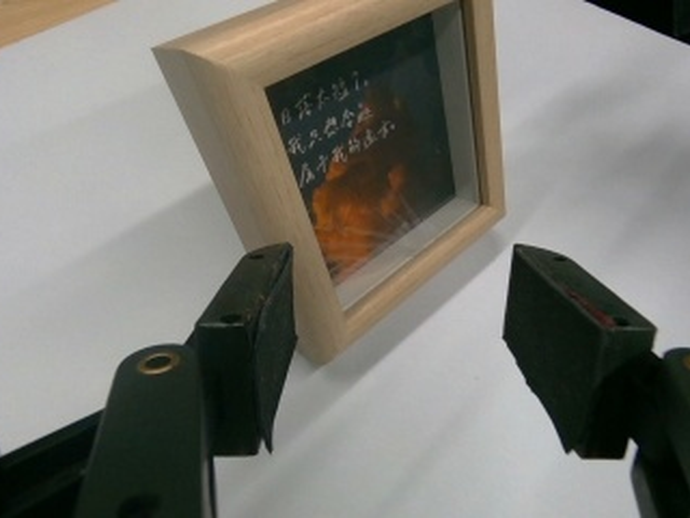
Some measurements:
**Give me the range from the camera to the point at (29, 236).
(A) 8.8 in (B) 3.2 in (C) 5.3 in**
A

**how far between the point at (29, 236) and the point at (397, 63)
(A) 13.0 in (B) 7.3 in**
B

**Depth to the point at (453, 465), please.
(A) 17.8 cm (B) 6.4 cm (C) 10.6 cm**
A

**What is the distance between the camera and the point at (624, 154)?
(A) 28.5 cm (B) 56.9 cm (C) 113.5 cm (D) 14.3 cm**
A

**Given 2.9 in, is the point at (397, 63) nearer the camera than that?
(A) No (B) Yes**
A

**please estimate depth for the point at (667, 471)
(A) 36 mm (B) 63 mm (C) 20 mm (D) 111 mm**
B

